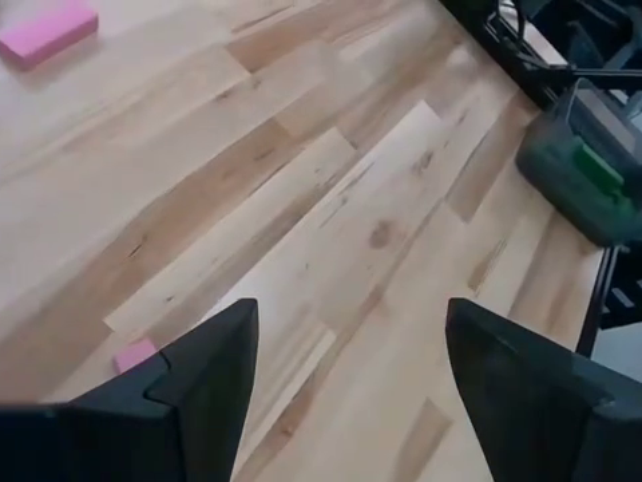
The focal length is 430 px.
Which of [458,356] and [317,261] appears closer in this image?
[458,356]

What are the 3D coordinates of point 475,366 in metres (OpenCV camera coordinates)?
(0.032, 0.026, 0.089)

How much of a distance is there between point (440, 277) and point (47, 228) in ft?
1.10

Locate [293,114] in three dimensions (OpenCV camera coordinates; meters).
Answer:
(-0.027, -0.122, 0.421)

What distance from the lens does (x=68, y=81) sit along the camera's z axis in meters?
0.33

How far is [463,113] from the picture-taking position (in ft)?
1.82

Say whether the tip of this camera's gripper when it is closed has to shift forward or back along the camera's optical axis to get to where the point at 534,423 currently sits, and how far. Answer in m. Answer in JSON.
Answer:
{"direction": "back", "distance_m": 0.038}

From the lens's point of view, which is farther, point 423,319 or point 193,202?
point 423,319

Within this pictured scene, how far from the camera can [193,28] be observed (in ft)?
1.32

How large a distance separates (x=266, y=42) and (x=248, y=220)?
206 millimetres

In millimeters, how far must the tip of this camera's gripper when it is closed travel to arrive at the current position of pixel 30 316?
241

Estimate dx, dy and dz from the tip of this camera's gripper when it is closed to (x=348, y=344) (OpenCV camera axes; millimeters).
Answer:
(13, 64, 244)

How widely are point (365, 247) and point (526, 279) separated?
213 mm

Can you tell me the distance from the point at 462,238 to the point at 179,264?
29.5 cm

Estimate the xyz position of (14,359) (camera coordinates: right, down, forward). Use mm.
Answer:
(-180, 69, 249)

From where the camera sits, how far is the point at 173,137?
1.155 ft

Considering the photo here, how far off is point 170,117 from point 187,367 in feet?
1.09

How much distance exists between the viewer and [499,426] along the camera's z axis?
0.08m

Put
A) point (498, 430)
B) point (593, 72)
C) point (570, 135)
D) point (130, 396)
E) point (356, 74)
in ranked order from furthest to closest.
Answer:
point (593, 72) → point (570, 135) → point (356, 74) → point (498, 430) → point (130, 396)

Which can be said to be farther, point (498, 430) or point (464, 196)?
point (464, 196)

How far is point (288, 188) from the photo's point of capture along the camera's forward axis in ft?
1.26

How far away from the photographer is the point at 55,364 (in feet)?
0.84

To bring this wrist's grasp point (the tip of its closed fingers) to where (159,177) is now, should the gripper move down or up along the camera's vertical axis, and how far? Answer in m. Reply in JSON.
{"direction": "up", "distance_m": 0.069}

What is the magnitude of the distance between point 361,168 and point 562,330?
291 mm

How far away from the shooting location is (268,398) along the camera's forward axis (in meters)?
0.31

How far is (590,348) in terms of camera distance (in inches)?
19.53

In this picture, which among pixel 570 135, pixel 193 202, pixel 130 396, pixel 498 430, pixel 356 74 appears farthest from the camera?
pixel 570 135
